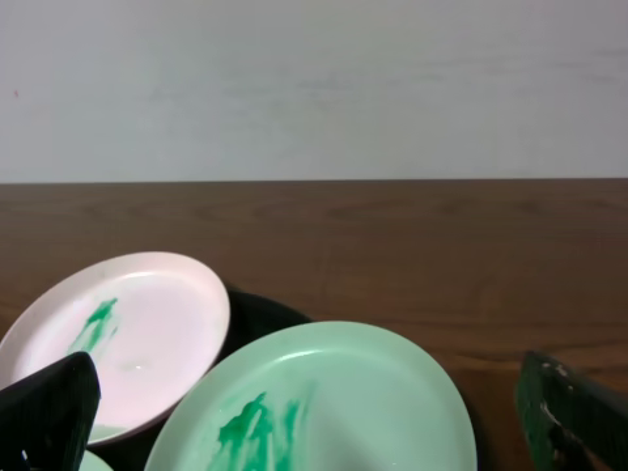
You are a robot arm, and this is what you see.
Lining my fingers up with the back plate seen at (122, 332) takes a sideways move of 14.9 centimetres to the left.
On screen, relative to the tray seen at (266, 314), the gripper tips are lower.
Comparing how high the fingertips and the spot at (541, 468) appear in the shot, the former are higher.
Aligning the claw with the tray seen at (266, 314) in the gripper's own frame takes 3.2 centimetres to the left and 15.4 centimetres down.
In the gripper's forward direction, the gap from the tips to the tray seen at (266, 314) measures 24.6 centimetres.
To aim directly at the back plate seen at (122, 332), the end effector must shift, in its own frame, down.
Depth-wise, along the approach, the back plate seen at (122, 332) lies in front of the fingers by 21.3 centimetres.
